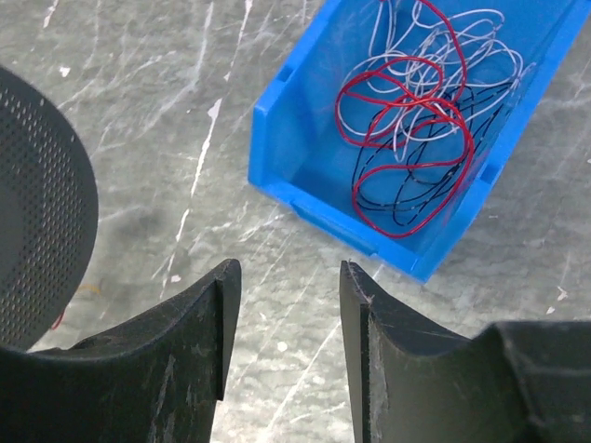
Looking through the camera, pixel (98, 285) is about 373 millimeters away.
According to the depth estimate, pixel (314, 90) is 303 millimeters from the camera.
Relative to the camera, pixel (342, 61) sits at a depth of 321 millimeters.
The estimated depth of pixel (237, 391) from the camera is 334 millimeters.
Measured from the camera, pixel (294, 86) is 270 millimeters away.
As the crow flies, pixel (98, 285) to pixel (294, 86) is 256 millimeters.
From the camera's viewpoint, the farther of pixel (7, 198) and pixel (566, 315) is pixel (566, 315).
